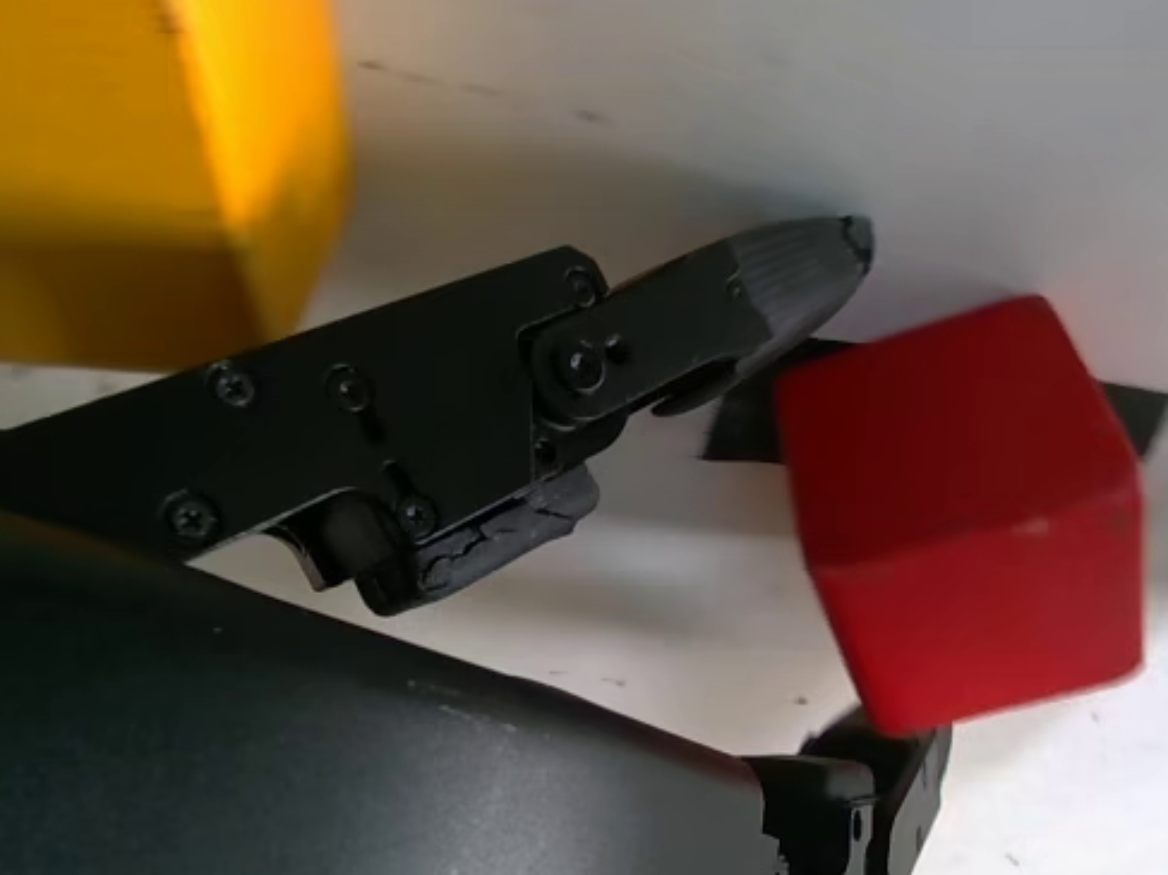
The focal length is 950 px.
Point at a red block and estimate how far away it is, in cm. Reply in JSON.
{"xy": [960, 459], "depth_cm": 13.7}
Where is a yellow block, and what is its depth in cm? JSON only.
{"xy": [123, 154], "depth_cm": 8.3}
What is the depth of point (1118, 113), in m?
0.136
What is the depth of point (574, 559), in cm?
20.1
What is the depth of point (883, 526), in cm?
13.4
